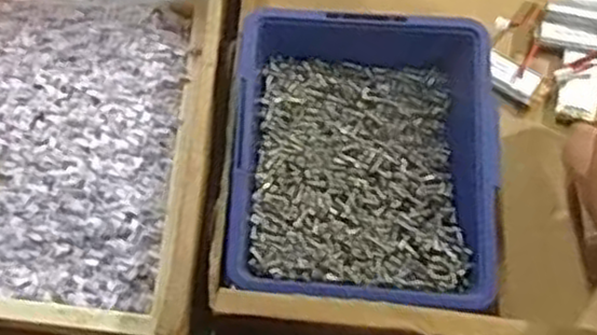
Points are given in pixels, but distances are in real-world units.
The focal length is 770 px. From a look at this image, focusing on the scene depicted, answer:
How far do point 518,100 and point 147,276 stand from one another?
0.226m

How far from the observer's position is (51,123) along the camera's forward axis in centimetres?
41.6

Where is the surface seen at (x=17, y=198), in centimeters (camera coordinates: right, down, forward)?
(-14.9, 1.7, 39.4)

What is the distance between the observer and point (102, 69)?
0.422 meters

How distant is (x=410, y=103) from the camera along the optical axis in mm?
414

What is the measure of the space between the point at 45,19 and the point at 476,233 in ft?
0.853

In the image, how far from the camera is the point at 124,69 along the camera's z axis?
0.419 metres

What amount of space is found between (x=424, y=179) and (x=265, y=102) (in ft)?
0.294

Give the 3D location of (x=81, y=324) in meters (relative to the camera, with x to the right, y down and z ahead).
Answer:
(-0.105, 0.076, 0.367)

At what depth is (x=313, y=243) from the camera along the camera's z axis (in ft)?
1.256

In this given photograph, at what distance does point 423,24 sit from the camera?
0.390 meters

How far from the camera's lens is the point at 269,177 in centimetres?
38.8

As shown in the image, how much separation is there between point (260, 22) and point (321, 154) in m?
0.075

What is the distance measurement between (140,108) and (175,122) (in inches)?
0.88

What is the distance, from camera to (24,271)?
1.259ft

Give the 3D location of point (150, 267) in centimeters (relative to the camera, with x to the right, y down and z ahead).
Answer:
(-7.4, 5.0, 38.1)

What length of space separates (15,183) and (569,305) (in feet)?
0.952

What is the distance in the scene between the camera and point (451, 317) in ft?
1.175
